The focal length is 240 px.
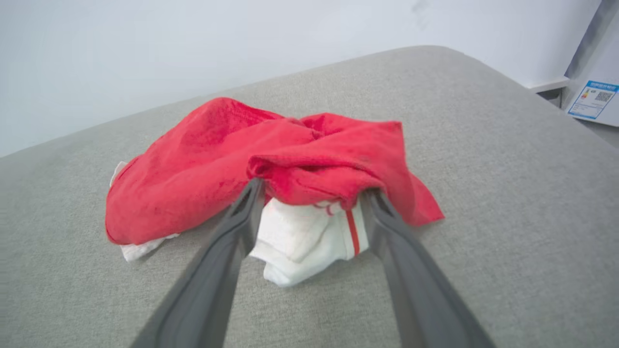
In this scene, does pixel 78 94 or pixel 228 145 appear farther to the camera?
pixel 78 94

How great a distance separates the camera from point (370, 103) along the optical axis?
300 millimetres

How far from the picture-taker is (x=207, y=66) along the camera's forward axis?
0.576m

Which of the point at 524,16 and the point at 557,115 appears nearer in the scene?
the point at 557,115

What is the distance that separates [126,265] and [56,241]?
0.108 meters

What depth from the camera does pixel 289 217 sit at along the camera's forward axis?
5.52 inches

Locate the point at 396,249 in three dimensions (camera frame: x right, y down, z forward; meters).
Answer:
(0.028, 0.025, 0.073)

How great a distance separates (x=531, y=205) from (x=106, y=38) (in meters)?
0.782

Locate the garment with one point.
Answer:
(217, 154)

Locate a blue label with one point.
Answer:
(592,98)

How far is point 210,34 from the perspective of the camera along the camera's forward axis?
1.741ft

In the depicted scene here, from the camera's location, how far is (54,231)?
0.787 feet

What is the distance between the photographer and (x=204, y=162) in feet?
0.678

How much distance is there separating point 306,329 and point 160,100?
26.47 inches

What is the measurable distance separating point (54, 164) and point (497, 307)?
1.833 feet

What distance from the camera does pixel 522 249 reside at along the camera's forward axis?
0.157 m

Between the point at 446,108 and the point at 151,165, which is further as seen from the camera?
the point at 446,108

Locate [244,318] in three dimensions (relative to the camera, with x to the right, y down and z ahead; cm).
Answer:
(-4.3, 10.2, 16.0)

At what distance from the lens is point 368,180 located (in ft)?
0.323
